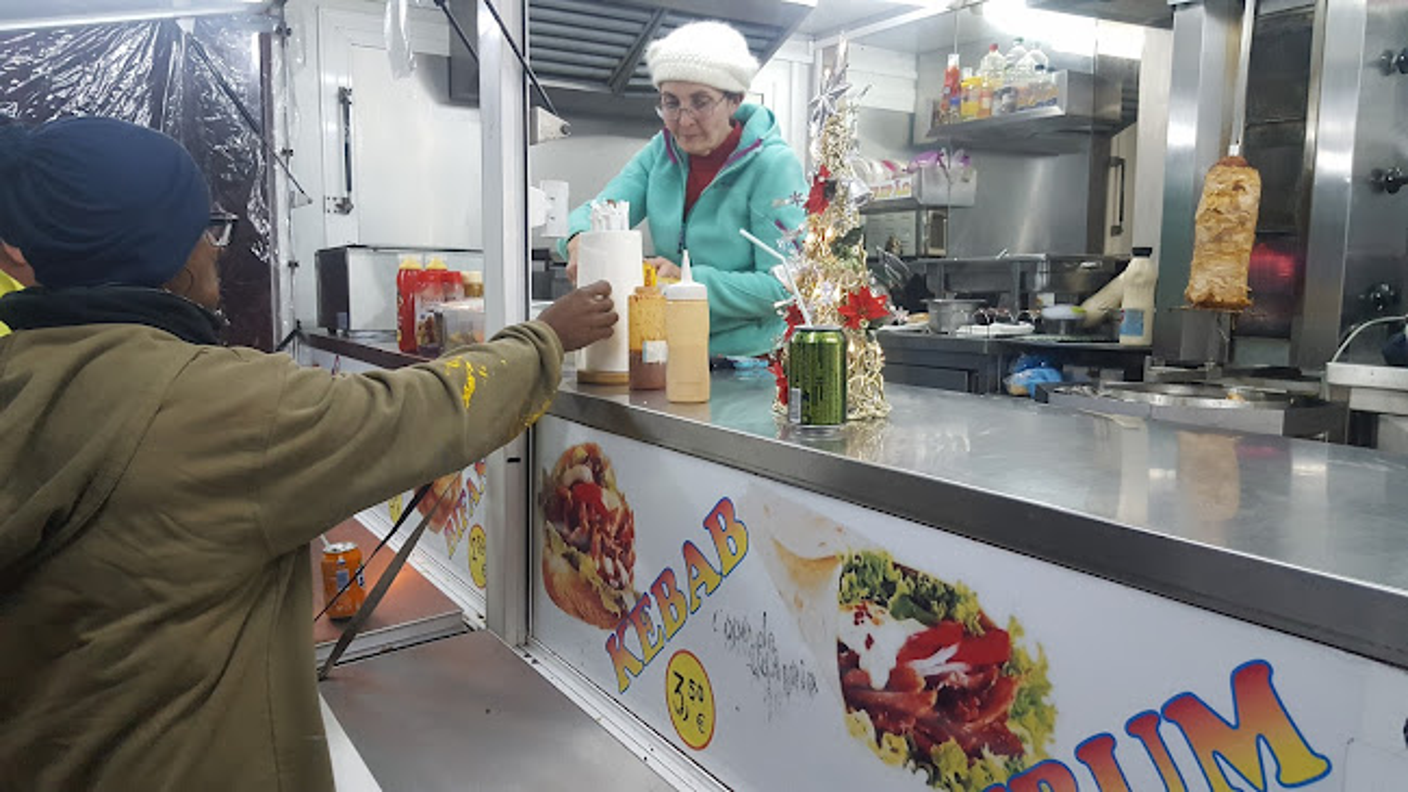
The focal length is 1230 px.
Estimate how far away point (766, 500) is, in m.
1.467
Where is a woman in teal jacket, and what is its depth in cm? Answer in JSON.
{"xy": [712, 183], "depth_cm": 223.5}
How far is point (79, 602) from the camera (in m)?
1.204
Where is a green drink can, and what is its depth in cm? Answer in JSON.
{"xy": [816, 376], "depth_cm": 148.5}
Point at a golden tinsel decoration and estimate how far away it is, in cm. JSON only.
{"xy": [840, 267], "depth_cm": 162.3}
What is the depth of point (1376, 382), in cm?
243.4
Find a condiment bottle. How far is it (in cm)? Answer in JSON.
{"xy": [686, 337], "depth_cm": 177.0}
